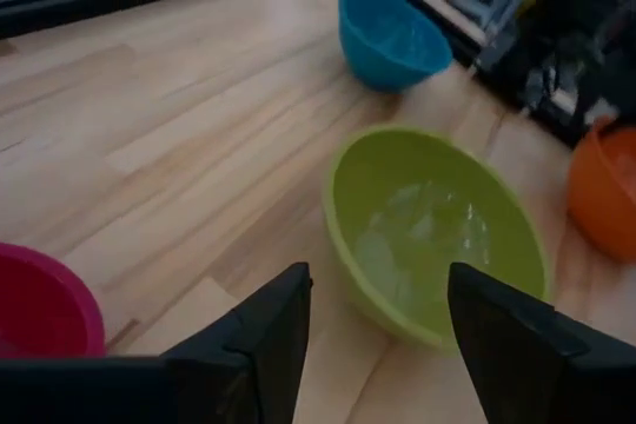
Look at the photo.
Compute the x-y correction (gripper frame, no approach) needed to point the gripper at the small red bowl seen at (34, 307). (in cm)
17.1 centimetres left and 5.4 centimetres down

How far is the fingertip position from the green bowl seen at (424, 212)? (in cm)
24.6 centimetres

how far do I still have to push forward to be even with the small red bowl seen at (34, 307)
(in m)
0.067 metres

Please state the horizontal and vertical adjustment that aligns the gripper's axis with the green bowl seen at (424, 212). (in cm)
5.7 centimetres right and 6.1 centimetres down

